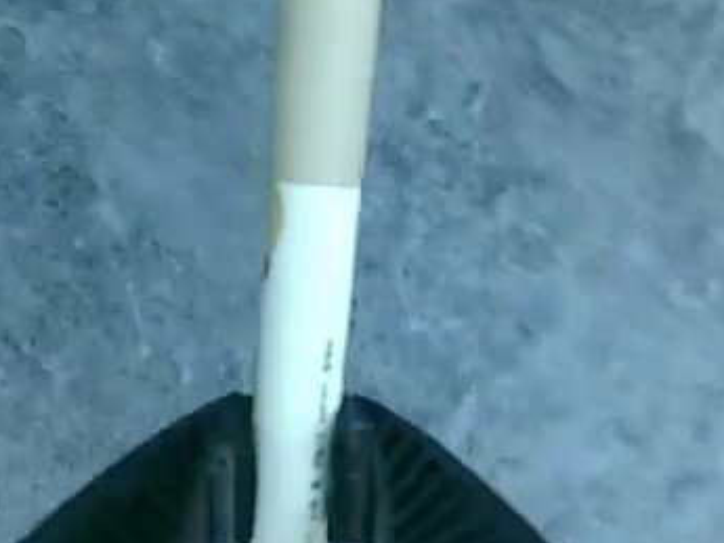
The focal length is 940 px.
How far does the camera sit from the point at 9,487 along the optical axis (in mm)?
237

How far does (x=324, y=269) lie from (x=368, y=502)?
30mm

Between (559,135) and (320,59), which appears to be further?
(559,135)

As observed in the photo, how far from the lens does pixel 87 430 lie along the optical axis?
9.08 inches

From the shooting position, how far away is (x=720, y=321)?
215mm

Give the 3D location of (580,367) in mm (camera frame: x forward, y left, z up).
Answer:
(219, -50, -22)

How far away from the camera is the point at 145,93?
0.199m

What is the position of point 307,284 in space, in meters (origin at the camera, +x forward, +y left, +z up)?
(0.120, 0.007, -0.002)

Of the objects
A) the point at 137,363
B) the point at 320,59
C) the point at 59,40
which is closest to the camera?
the point at 320,59

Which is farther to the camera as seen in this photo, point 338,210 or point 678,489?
point 678,489

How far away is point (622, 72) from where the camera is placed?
0.640ft

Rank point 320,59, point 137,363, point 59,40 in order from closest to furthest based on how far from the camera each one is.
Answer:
1. point 320,59
2. point 59,40
3. point 137,363

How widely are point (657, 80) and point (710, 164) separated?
0.022 m

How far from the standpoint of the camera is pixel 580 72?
0.195m

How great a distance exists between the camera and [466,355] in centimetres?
21.9

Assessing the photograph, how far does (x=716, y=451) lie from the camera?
226 mm

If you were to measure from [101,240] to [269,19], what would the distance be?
0.063 m

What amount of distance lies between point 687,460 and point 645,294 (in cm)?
4.4

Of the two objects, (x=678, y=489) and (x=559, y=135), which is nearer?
(x=559, y=135)

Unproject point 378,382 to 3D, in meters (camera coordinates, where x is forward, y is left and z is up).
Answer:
(0.222, -0.004, -0.026)

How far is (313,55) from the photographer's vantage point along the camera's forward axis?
0.112 metres

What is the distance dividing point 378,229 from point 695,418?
0.087 meters

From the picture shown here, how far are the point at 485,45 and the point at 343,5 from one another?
88 millimetres
